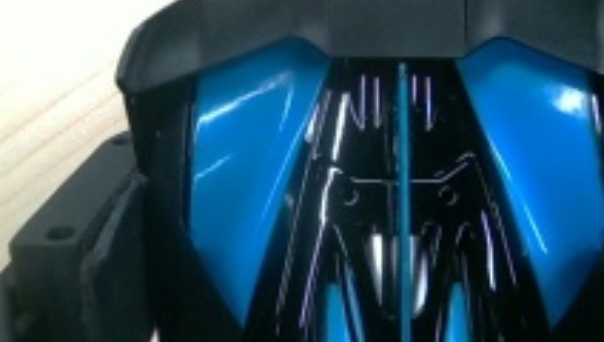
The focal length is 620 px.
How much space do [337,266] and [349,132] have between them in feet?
0.053

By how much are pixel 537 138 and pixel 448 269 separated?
0.019 metres

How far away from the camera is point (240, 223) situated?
0.250 feet

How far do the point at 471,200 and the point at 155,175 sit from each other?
0.128 feet

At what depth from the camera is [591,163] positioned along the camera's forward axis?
7.3cm

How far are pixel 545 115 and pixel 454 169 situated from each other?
13mm

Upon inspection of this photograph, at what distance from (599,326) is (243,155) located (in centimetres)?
4.8

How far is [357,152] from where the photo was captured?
0.074 meters

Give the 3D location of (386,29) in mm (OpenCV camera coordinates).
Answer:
(10, -17, 72)

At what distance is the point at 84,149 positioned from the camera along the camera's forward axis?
0.689ft

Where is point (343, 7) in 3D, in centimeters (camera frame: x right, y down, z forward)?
(0.5, -1.9, 7.2)

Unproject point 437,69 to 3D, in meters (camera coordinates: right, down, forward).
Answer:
(0.016, -0.012, 0.073)

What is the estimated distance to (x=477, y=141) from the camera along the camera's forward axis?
73 mm

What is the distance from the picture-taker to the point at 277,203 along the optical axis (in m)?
0.076

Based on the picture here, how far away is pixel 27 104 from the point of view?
0.218 m

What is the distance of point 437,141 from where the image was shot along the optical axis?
0.241 ft

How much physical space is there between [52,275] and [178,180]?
18 mm

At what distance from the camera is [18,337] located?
2.50 inches
